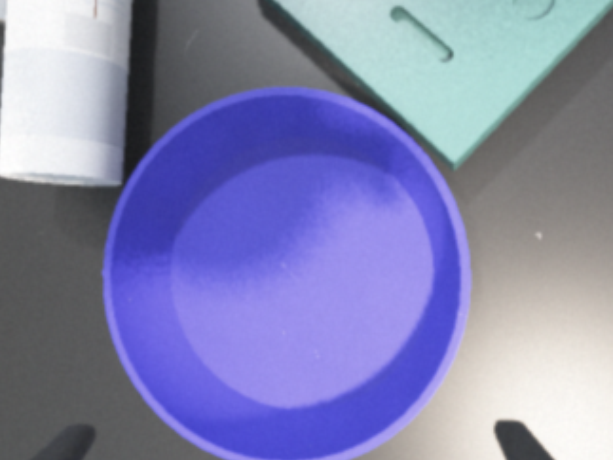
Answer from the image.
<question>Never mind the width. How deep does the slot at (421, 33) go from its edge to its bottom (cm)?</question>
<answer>0.6 centimetres.</answer>
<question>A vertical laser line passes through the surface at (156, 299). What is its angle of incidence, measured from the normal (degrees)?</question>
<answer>62 deg.</answer>
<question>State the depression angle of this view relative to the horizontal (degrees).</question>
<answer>76 deg.</answer>
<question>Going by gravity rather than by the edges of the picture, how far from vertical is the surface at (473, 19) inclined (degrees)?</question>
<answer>90 deg.</answer>
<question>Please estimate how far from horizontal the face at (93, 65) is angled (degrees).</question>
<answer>60 deg.</answer>
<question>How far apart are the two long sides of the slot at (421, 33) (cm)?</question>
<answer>0.6 centimetres.</answer>
